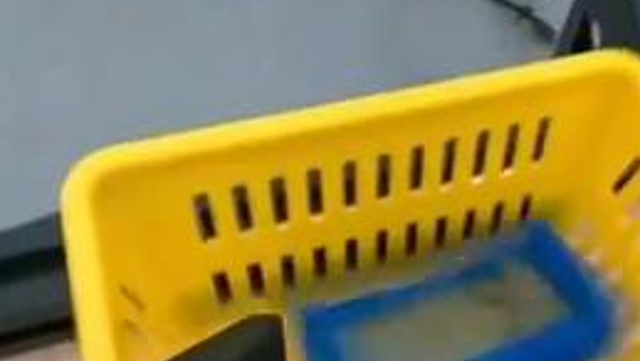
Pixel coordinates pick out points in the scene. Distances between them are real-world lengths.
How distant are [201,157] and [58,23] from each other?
760 mm

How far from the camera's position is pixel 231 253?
16.5cm

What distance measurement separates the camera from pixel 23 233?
18.5 cm

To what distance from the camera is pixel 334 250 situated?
0.176 meters

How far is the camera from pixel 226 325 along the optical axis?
17.9 cm

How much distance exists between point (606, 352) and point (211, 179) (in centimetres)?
9.4

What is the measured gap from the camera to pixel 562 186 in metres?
0.178

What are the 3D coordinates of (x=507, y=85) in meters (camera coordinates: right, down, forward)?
(0.037, -0.019, 0.154)

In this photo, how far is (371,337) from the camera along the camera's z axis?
17.3cm

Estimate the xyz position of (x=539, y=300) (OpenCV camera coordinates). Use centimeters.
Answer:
(5.0, 2.7, 17.6)

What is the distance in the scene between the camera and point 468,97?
0.153 metres

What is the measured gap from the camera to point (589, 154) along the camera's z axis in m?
0.171

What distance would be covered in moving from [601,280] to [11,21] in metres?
0.794

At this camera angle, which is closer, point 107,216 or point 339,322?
point 107,216

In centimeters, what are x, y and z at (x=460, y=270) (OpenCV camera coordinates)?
(3.2, 2.0, 17.8)

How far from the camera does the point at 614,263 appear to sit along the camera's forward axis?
0.171 meters

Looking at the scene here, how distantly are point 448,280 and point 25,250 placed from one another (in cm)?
8.9

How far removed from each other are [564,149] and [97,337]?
0.100 metres

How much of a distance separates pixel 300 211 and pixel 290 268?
0.022 metres
